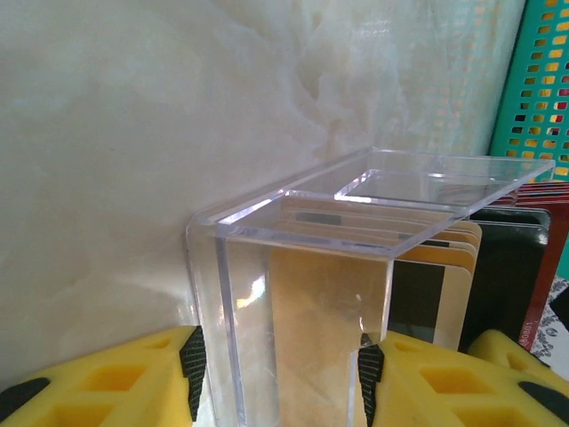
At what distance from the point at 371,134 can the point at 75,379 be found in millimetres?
132

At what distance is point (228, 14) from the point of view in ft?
0.268

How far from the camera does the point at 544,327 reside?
54.7cm

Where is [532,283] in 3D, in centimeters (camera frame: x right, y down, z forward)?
(7.5, 2.0, 10.2)

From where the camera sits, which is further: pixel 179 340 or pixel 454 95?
pixel 454 95

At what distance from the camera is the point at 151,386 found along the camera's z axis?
6.2cm

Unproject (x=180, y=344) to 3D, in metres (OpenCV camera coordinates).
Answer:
(-0.022, 0.029, 0.079)

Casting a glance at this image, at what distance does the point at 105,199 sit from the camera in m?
0.070

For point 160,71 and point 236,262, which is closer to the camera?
point 160,71

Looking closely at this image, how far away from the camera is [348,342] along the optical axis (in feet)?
0.325

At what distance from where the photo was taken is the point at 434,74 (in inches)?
7.37

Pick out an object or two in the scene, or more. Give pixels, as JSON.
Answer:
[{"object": "clear plastic box", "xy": [311, 294]}]

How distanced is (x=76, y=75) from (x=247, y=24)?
4.4 cm

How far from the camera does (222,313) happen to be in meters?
0.104

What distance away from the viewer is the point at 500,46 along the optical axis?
11.03 inches

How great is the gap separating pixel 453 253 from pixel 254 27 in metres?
0.076

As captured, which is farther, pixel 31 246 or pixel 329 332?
pixel 329 332

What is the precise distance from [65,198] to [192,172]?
0.093 feet
